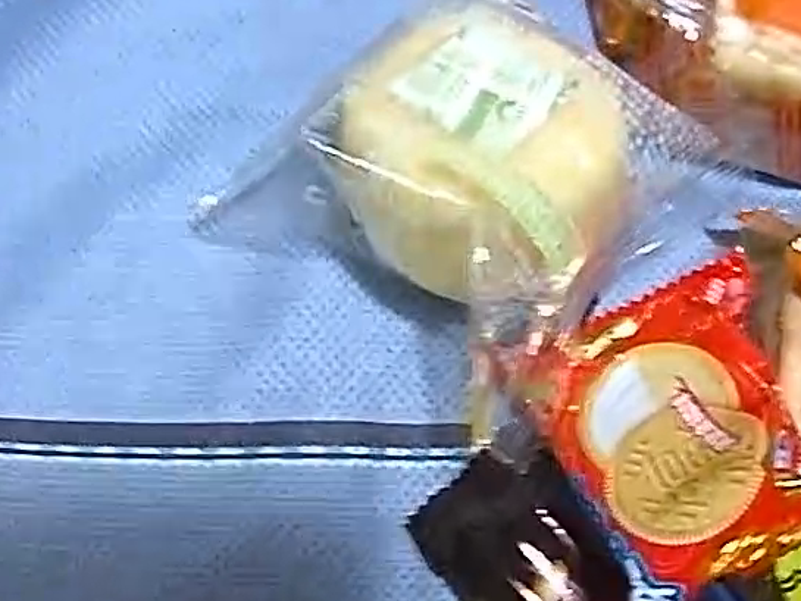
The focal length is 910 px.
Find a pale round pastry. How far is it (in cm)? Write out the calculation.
Pixel: (476, 124)
Edge pixels: (386, 46), (579, 262)
Span in the image = sqrt((579 - 386)**2 + (262 - 46)**2) = 290 px
Actual span ~ 5.7 cm
Distance from the camera = focal length * actual span / span in the image = 910 * 5.7 / 290 = 17.9 cm
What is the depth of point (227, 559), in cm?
18.7
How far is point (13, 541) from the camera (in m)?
0.188
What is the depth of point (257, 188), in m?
0.209
